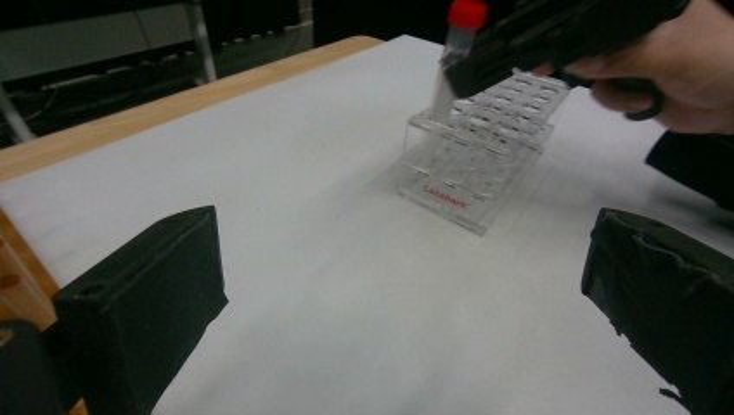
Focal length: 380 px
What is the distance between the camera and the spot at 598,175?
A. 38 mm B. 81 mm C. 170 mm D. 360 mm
D
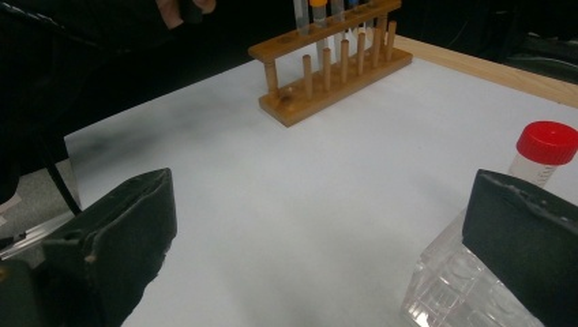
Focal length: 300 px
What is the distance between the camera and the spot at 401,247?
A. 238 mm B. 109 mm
A
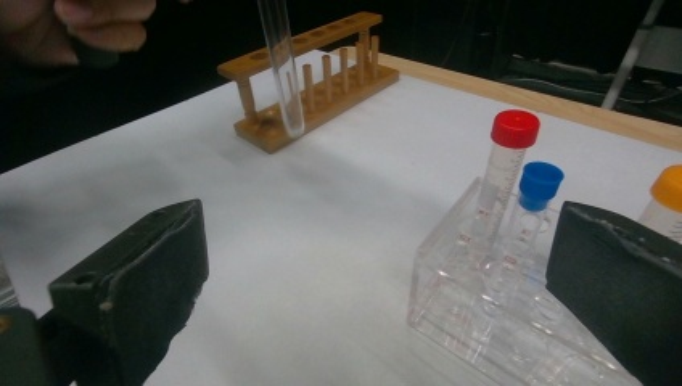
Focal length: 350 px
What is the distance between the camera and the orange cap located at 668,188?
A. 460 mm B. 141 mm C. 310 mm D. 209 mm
B
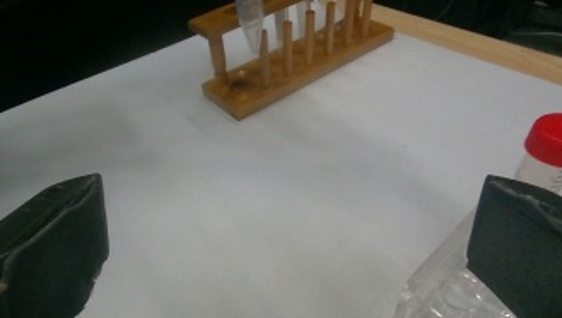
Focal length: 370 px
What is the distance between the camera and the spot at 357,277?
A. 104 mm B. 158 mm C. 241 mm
C
